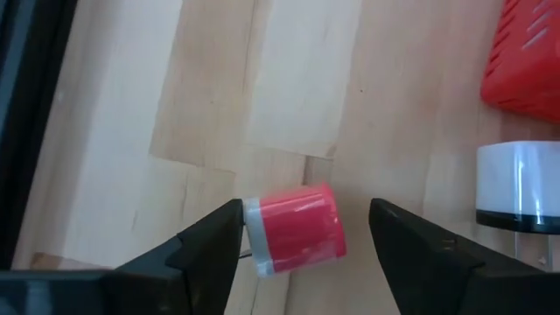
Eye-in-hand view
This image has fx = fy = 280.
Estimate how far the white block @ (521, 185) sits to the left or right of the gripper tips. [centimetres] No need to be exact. 8 centimeters to the right
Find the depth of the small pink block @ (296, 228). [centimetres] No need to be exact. 10 centimeters
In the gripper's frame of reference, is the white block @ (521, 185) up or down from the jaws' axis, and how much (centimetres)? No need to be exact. 1 centimeter up
